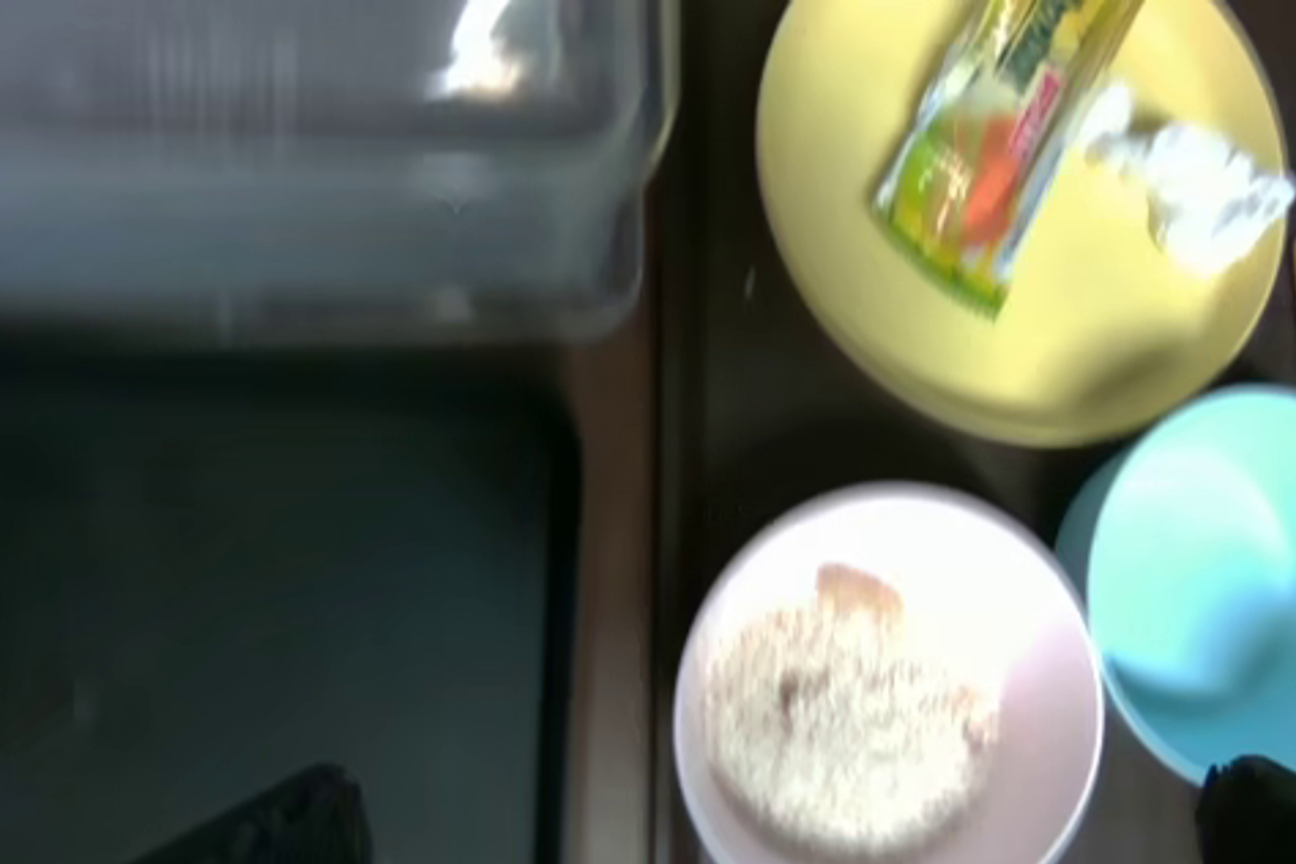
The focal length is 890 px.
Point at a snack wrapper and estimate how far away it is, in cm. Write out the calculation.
Pixel: (958, 195)
Edges: (927, 92), (1061, 154)
Apparent size = √((1061 - 927)² + (154 - 92)²) = 148 px
Physical size ≈ 5.0 cm
Distance = focal length · physical size / apparent size = 890 · 5.0 / 148 = 30.1 cm
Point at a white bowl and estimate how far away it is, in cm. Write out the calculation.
Pixel: (977, 578)
Edges: (673, 717), (1103, 717)
Apparent size = 1103 - 673 = 430 px
Physical size ≈ 12.0 cm
Distance = focal length · physical size / apparent size = 890 · 12.0 / 430 = 24.8 cm
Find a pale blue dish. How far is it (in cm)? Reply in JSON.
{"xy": [1245, 545], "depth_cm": 31.0}
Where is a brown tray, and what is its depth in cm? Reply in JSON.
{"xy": [783, 427], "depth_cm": 28.5}
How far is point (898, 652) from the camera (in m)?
0.279
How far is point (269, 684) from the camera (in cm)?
25.0
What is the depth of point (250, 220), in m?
0.209
